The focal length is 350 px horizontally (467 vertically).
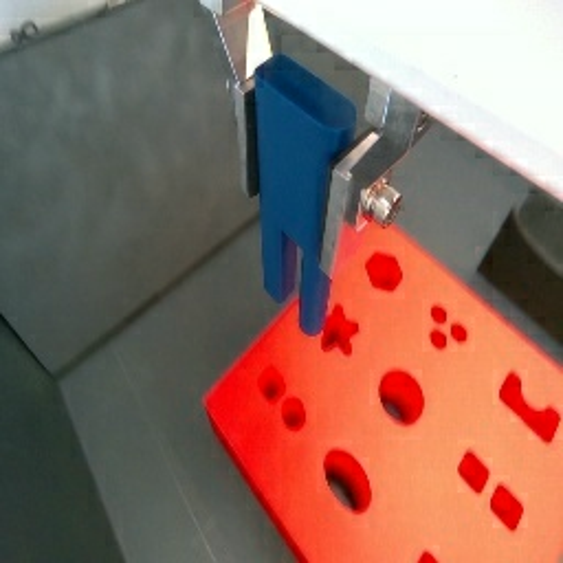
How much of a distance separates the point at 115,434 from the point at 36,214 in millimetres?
169

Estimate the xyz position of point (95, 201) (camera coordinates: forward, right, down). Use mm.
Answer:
(339, -178, -62)

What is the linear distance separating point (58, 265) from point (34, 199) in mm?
49

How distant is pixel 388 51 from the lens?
7.2 centimetres

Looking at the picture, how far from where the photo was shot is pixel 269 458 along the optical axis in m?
0.255

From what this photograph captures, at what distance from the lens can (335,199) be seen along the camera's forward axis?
0.114m

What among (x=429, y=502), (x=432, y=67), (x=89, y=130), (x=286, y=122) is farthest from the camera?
(x=89, y=130)

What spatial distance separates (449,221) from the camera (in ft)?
1.416

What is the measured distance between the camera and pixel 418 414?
0.905ft

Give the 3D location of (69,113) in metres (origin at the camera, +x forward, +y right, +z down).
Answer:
(0.323, -0.195, -0.122)

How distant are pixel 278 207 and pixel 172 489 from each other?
229 mm

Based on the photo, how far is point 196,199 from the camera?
388mm

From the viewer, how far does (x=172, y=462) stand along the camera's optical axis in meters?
0.301

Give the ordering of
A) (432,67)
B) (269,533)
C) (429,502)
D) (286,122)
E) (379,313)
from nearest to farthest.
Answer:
(432,67)
(286,122)
(429,502)
(269,533)
(379,313)

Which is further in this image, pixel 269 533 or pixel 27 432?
pixel 269 533

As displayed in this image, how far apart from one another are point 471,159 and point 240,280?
35.7 centimetres

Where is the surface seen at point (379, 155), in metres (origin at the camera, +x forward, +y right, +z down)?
(0.106, 0.032, -0.030)

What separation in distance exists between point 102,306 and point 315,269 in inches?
10.77

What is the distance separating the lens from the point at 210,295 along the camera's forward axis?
381 millimetres

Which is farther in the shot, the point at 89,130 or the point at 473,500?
the point at 89,130

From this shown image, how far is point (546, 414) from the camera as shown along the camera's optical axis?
0.272 metres

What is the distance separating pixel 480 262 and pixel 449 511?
0.232 m

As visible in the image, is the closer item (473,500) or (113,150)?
(473,500)
